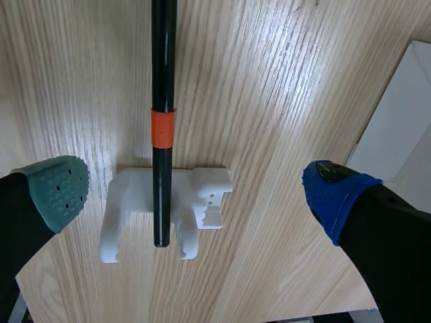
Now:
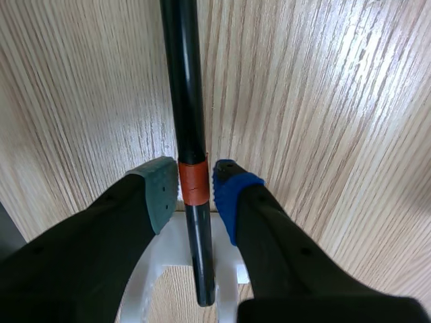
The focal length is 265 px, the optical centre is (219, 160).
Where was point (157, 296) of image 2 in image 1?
hidden
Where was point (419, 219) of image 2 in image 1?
hidden
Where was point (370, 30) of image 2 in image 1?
[293, 30]
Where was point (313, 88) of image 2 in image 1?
[255, 67]
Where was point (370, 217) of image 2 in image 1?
[293, 174]
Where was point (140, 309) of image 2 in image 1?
[116, 240]
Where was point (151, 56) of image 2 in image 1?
[136, 29]
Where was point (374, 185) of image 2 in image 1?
[295, 147]
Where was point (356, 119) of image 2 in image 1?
[284, 94]
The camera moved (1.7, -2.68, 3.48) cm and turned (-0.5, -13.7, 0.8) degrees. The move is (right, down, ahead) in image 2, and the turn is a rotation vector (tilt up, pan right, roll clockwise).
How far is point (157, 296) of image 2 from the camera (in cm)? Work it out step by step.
In image 1: hidden, so can't triangulate
Depth ≈ 22.4 cm
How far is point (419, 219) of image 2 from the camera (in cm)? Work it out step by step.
In image 1: hidden, so can't triangulate
Depth ≈ 16.5 cm
